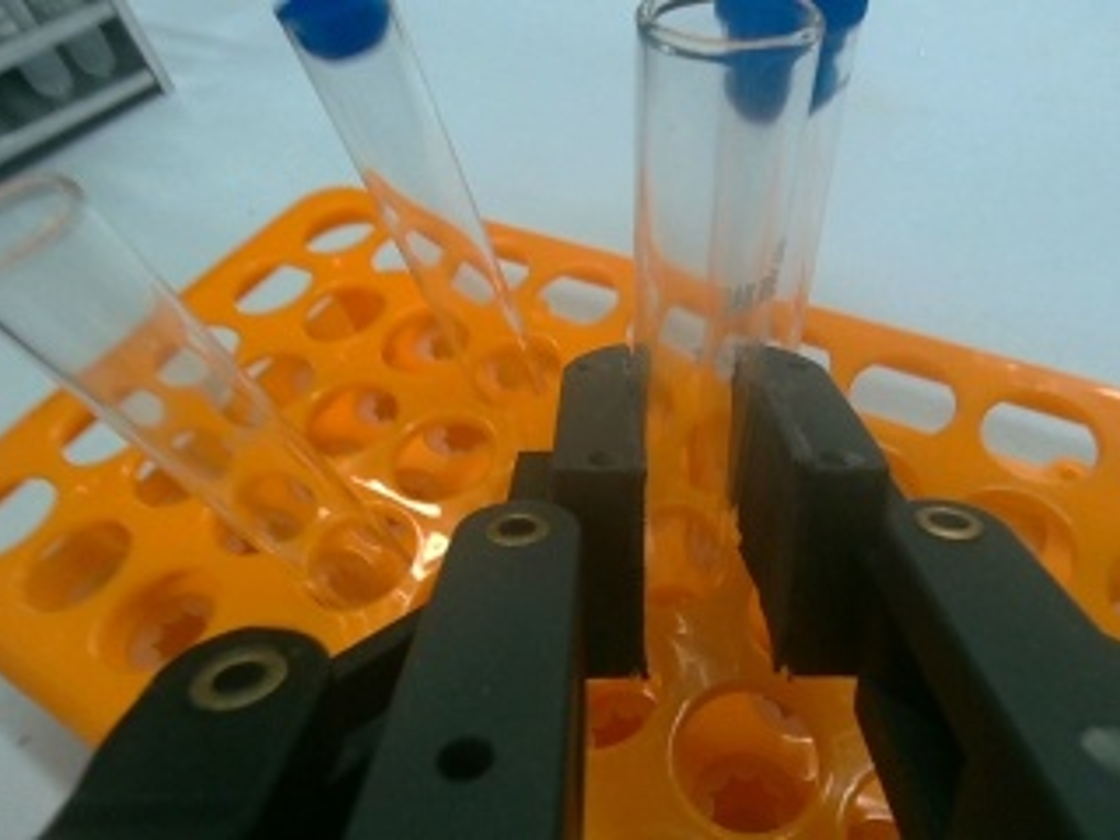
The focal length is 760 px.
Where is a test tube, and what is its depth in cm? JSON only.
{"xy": [29, 257], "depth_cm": 6.9}
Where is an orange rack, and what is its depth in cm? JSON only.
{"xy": [68, 565], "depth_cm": 13.0}
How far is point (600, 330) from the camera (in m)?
0.15
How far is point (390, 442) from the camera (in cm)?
13.6
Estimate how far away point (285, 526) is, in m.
0.11
